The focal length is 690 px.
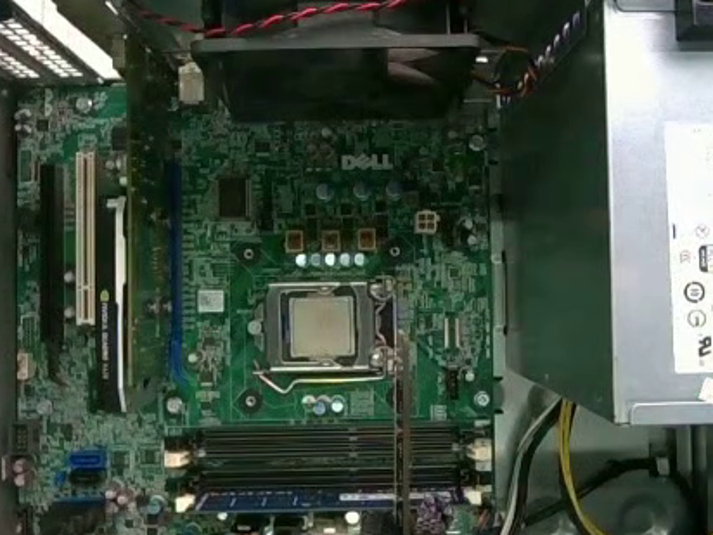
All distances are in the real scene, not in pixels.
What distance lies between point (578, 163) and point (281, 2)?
0.377ft

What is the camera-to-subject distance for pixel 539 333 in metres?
0.298

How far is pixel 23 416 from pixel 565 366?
26.6 cm

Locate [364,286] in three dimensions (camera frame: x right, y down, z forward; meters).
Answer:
(0.004, 0.010, 0.348)

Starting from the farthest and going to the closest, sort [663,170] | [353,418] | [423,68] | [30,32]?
[353,418] → [30,32] → [423,68] → [663,170]

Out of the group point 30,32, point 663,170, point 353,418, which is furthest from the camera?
point 353,418

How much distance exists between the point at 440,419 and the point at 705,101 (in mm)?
201

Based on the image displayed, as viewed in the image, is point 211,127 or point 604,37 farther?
point 211,127

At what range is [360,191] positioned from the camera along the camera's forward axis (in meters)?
0.348

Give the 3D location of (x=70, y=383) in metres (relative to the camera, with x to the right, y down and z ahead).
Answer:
(-0.146, 0.059, 0.348)

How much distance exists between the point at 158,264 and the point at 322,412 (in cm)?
10.9

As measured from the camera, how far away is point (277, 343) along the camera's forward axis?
0.348 metres

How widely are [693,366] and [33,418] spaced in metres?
0.305

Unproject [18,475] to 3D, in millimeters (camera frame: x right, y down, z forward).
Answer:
(-168, 103, 337)

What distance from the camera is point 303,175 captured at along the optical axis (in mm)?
355

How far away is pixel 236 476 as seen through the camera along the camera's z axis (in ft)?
1.131

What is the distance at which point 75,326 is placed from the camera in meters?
0.347

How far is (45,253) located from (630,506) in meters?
0.331

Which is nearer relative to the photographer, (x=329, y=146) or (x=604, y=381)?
(x=604, y=381)

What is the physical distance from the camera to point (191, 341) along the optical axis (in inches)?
13.82

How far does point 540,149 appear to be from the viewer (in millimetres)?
288

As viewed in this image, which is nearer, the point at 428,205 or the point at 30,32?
the point at 30,32

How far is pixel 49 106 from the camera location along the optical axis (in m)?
0.354
